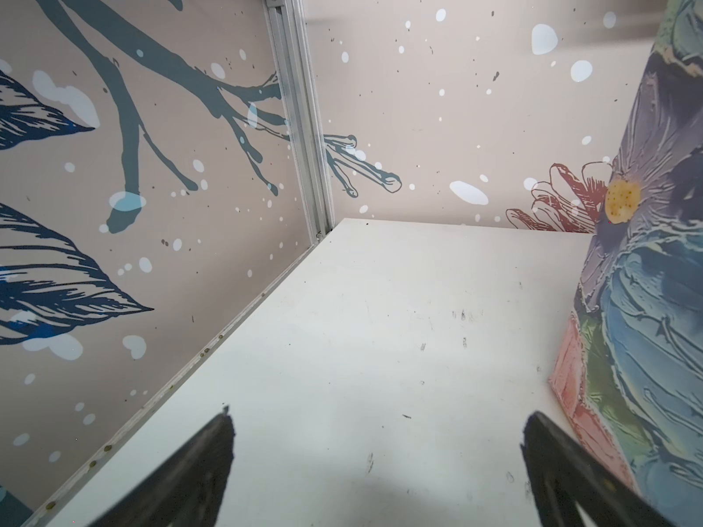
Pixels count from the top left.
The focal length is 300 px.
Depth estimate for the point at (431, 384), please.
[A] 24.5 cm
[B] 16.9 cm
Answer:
[A]
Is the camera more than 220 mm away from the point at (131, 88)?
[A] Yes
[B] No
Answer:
[A]
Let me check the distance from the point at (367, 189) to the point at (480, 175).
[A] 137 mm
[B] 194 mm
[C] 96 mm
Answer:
[B]
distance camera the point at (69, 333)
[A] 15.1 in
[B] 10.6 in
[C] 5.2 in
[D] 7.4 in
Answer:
[B]
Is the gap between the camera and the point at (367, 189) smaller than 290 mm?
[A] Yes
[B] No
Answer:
[B]
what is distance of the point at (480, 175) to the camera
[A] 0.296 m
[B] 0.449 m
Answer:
[B]
